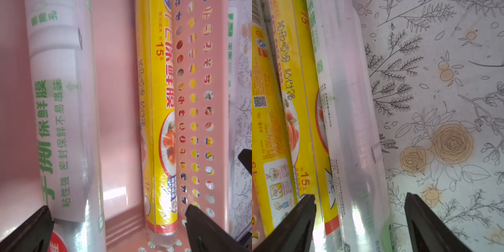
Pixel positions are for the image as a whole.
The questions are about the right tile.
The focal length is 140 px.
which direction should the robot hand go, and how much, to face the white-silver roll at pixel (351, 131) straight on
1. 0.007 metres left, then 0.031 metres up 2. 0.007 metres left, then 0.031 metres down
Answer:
1
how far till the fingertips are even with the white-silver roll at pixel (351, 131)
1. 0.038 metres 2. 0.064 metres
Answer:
1
